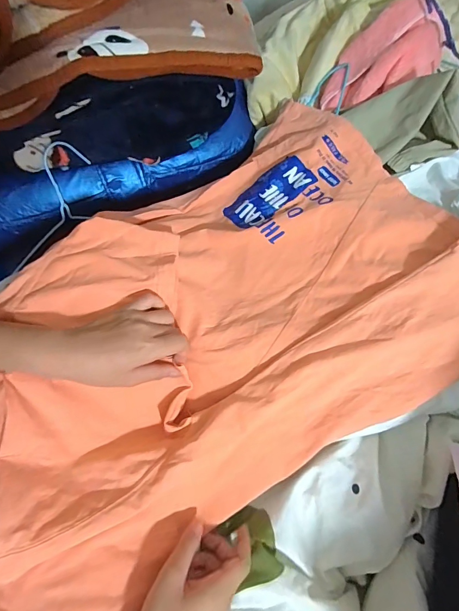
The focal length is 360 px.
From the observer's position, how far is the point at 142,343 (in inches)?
13.98

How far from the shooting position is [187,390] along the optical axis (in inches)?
16.24

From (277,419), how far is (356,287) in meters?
0.17

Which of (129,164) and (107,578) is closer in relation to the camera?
(107,578)

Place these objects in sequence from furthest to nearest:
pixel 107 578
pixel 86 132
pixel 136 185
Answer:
pixel 136 185, pixel 86 132, pixel 107 578

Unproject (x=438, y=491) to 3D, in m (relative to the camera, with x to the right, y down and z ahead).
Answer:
(0.221, 0.196, 0.398)

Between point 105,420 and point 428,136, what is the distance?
53.9 cm

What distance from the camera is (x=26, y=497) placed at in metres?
0.33

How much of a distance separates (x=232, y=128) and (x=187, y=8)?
176mm

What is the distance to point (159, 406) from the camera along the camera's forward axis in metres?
0.41

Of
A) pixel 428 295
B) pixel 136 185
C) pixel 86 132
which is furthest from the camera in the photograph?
pixel 136 185

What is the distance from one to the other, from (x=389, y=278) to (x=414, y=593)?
317 mm

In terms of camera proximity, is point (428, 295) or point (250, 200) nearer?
point (428, 295)

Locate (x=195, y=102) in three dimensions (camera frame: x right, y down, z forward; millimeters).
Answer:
(-48, -284, 495)

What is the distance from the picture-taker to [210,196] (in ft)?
1.70

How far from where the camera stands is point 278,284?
0.44 m

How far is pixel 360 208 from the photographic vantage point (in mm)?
442

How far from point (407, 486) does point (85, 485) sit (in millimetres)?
338

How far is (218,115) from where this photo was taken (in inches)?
20.63

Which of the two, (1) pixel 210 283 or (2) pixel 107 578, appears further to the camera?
(1) pixel 210 283

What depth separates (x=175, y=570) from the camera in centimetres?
33.4

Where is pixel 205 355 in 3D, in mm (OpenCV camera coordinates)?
(-27, 54, 408)

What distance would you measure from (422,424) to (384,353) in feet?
0.35
